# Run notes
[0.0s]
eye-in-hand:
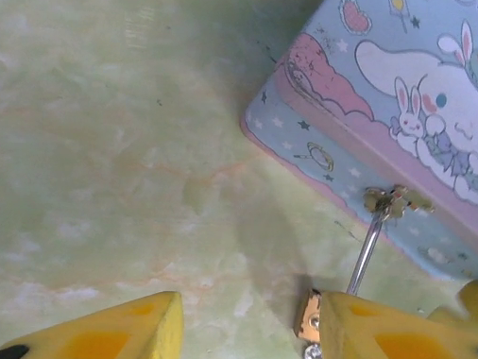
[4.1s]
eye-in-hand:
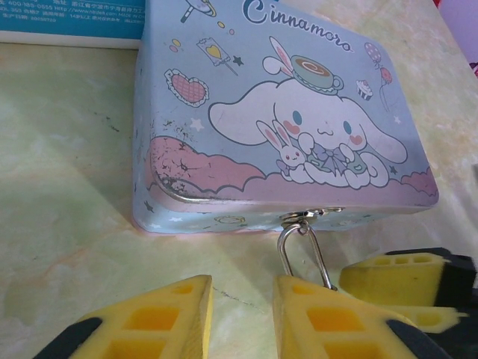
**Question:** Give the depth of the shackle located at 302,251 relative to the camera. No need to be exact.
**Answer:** 21 centimeters

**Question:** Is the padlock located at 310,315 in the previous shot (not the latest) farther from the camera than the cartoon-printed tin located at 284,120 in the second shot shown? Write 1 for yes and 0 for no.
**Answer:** 1

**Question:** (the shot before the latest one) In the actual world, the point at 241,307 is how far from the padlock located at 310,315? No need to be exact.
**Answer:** 4 centimeters

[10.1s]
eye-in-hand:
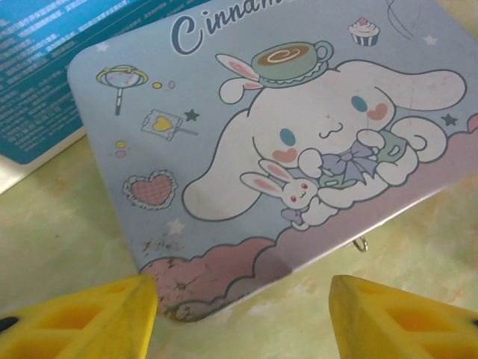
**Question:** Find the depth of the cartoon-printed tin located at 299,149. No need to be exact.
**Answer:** 12 centimeters

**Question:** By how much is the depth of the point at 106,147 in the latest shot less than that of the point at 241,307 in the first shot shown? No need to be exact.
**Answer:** 9 centimeters

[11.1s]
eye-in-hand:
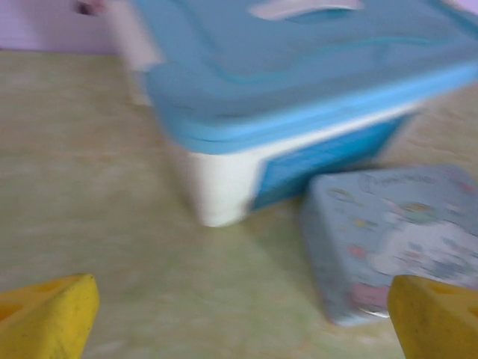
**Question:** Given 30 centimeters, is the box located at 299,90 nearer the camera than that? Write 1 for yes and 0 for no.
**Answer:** 1

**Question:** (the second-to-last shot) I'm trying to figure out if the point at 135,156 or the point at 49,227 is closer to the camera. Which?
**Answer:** The point at 135,156

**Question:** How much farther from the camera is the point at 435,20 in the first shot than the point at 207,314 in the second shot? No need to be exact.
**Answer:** 10 centimeters

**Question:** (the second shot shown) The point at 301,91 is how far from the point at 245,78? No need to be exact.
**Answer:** 3 centimeters

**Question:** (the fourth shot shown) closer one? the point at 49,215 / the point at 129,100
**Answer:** The point at 49,215

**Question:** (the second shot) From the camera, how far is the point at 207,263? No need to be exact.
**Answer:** 18 centimeters

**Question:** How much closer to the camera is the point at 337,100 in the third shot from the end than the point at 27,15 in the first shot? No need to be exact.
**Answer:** 3 centimeters

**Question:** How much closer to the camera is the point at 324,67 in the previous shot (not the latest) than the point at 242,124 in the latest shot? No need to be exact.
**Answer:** 4 centimeters

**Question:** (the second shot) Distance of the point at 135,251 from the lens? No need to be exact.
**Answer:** 16 centimeters

